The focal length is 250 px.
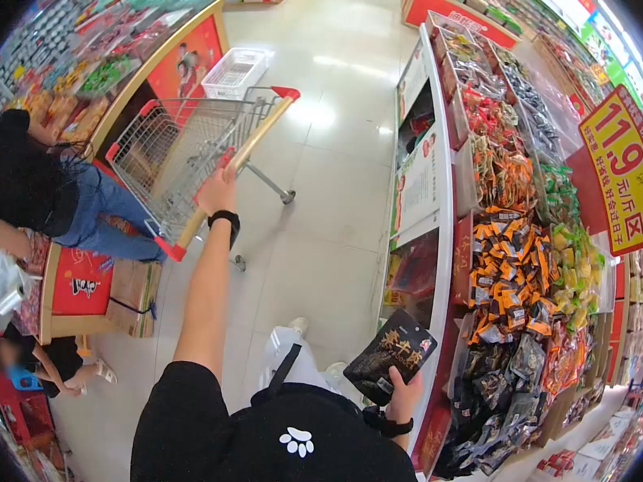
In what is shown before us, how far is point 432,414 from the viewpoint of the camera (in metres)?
0.594

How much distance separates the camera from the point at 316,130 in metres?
1.501

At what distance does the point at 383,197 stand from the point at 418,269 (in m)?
0.513

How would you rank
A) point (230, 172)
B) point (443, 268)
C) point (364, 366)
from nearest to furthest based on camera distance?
point (364, 366) < point (230, 172) < point (443, 268)

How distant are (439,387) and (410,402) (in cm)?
38.7

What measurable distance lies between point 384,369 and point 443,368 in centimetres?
37.7

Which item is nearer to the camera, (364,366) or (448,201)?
(364,366)

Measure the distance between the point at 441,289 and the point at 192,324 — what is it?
0.695 meters

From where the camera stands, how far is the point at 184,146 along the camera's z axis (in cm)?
126.4

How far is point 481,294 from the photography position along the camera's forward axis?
0.564 m

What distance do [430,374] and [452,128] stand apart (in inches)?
34.54

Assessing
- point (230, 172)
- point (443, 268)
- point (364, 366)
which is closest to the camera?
point (364, 366)

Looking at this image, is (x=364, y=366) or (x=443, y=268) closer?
(x=364, y=366)

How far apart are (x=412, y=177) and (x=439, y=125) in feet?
1.064

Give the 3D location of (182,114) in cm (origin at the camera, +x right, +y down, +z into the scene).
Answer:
(-89.4, -82.0, 125.8)

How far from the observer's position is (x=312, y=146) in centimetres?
148.5

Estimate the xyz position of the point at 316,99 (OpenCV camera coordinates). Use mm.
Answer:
(-37, -993, 1529)

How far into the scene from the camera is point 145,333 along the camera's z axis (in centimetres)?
103.8

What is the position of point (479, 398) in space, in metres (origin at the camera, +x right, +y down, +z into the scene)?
(0.419, 0.416, 0.456)

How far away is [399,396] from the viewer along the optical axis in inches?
14.01

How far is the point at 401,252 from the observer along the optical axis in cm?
135.0

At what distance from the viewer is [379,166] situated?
153.9 cm

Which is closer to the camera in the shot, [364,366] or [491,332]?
[364,366]
